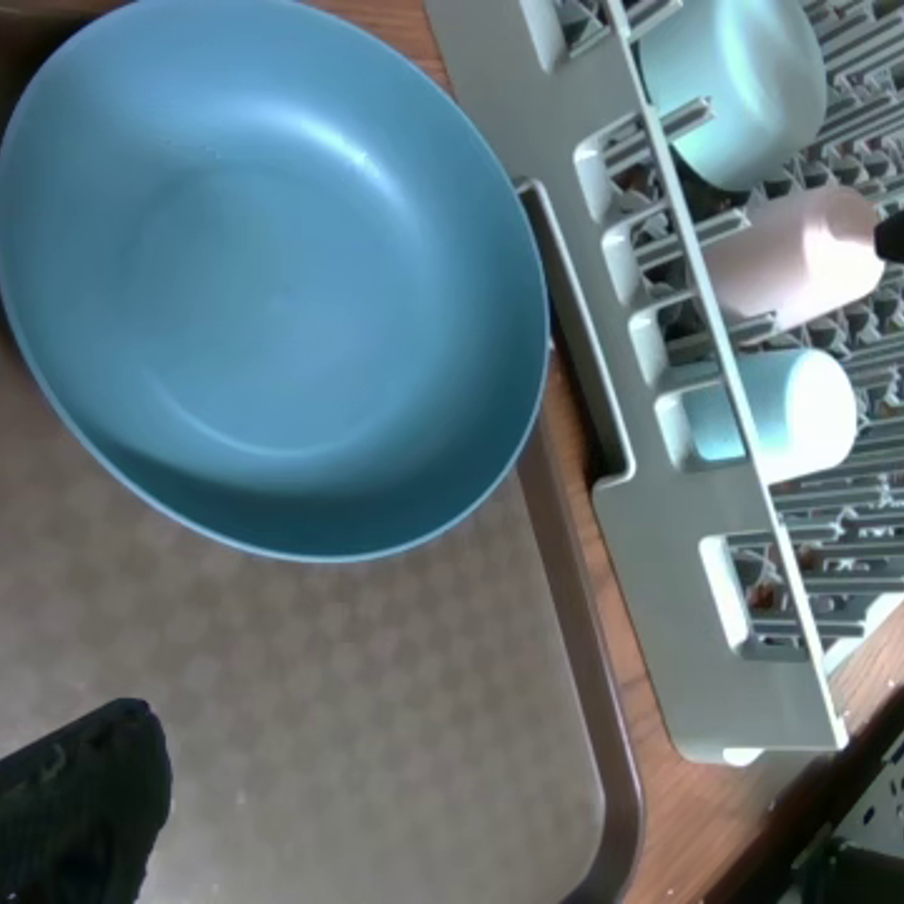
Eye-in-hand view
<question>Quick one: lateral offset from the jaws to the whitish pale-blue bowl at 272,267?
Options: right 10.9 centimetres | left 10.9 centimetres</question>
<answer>left 10.9 centimetres</answer>
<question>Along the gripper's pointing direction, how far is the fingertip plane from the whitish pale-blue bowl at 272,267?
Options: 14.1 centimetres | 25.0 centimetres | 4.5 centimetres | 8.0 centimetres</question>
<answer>25.0 centimetres</answer>
